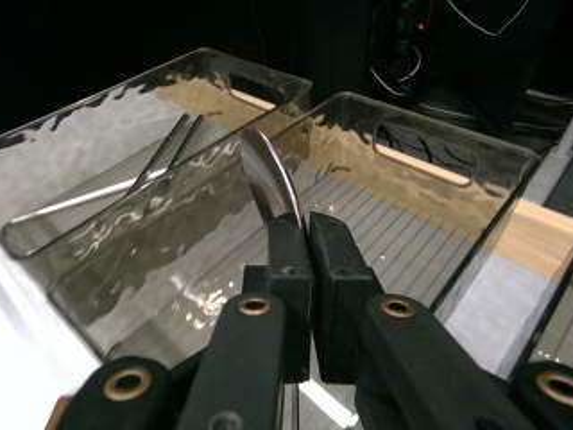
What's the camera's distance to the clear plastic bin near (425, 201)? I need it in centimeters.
31.4
